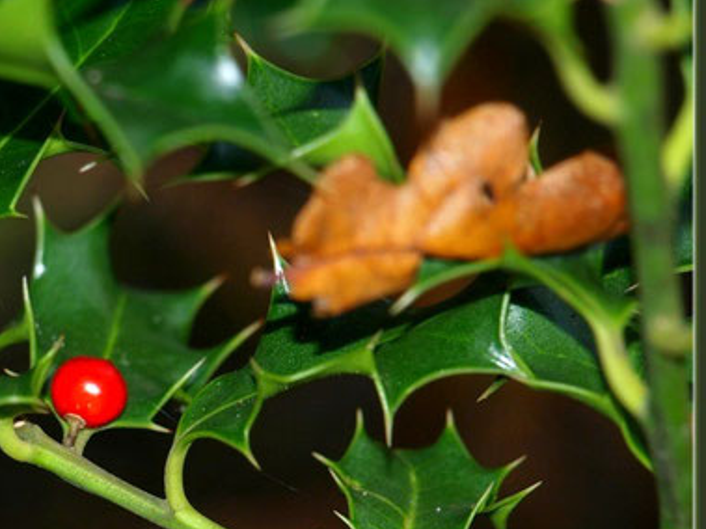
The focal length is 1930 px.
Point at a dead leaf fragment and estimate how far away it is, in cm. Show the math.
Pixel: (444, 211)
Endpoints: (280, 248), (615, 166)
Size in pixels = √((615 − 280)² + (248 − 166)²) = 345 px
Actual size ≈ 4.0 cm
Distance from the camera = focal length × actual size ÷ size in pixels = 1930 × 4.0 ÷ 345 = 22.4 cm
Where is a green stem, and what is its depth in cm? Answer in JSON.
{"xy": [658, 289], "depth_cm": 21.5}
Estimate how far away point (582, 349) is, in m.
0.268
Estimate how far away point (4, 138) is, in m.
0.280
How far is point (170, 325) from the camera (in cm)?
28.1
